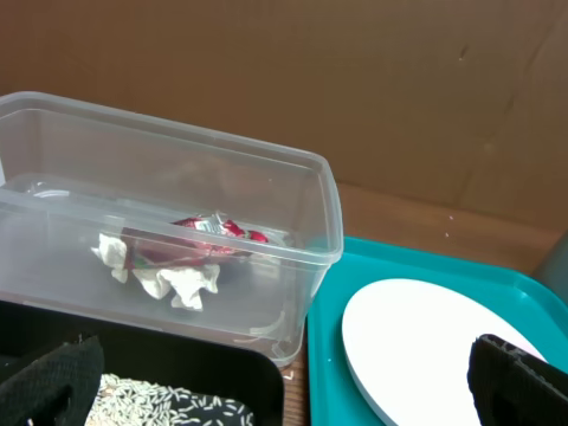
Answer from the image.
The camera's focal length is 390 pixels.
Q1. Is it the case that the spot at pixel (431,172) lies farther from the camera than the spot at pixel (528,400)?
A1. yep

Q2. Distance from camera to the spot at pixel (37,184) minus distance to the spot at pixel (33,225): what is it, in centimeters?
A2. The gap is 15.5 cm.

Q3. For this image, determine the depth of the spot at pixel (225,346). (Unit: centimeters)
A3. I'd say 24.4 cm.

